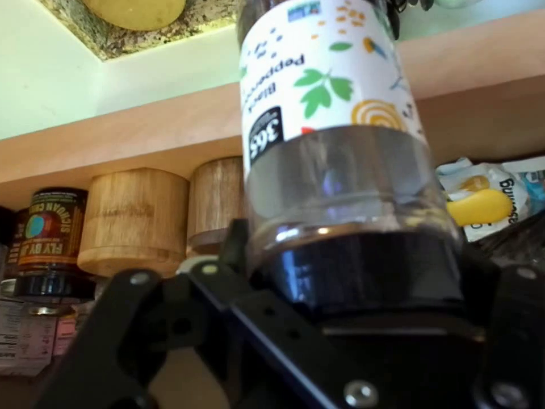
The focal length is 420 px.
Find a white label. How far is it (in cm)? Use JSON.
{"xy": [323, 81], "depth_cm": 14.0}
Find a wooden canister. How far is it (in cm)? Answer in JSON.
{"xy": [134, 230], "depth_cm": 30.0}
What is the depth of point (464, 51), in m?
0.23
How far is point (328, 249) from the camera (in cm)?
11.3
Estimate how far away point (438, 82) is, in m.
0.23
